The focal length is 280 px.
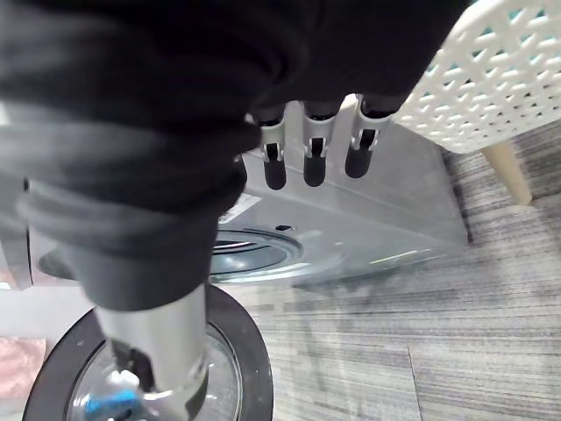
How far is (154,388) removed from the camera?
0.09 meters

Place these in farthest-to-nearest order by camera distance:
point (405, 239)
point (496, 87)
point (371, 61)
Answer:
point (405, 239) > point (496, 87) > point (371, 61)

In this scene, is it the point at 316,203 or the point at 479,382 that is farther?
the point at 479,382

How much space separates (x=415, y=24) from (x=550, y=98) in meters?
0.20

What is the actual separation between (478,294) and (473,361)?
12.0 centimetres

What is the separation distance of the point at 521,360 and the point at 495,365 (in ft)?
0.13

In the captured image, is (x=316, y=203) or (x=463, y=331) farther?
(x=463, y=331)

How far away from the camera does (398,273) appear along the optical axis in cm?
62.5

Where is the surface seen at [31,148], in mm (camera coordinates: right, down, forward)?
(-42, -13, 49)

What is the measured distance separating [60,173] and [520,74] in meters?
0.23

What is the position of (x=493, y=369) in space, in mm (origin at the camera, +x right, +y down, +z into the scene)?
(384, 248, 469)

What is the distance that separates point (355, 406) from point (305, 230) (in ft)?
1.82

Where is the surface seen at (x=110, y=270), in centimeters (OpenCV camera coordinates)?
(-3.6, 1.1, 6.5)

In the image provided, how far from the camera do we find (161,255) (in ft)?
0.21

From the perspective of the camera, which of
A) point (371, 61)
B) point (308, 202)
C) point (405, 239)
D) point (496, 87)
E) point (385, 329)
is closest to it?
point (371, 61)

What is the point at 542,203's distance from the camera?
44.4 cm

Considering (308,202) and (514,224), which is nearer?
(308,202)

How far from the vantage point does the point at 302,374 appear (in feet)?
2.68

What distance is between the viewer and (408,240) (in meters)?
0.43

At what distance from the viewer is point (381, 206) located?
362mm

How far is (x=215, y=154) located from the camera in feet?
0.19

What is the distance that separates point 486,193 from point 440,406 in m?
0.41

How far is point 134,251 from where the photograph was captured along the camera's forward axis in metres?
0.06
